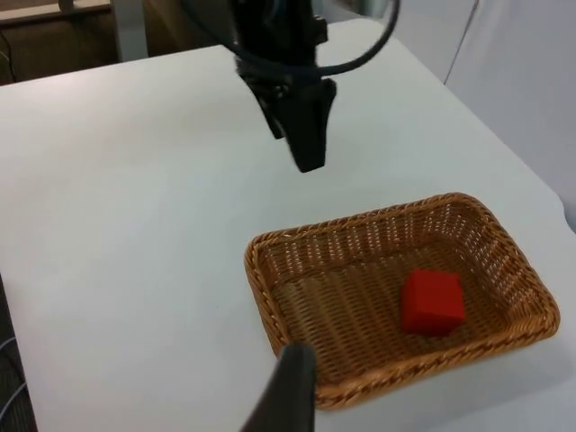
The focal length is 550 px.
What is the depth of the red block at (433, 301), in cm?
58.4
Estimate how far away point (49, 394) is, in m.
0.512
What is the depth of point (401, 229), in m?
0.636
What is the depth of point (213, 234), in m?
0.651
